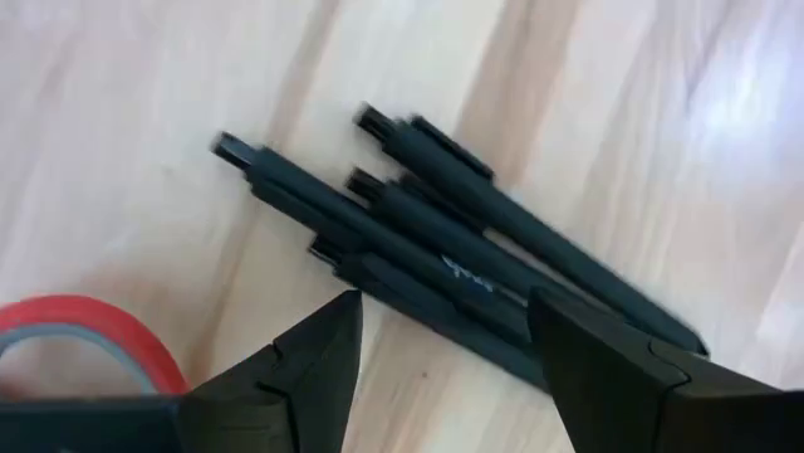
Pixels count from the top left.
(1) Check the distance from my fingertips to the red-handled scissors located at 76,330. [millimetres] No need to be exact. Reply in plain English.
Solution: That's about 88 mm.
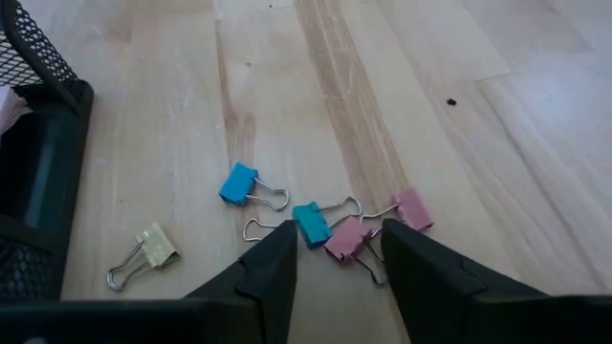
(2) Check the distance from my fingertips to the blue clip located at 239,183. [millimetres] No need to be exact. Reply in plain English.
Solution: That's about 38 mm.
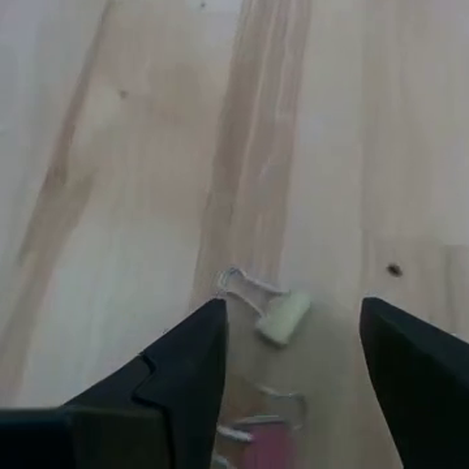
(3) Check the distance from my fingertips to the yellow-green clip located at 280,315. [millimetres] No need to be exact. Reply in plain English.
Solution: That's about 10 mm.
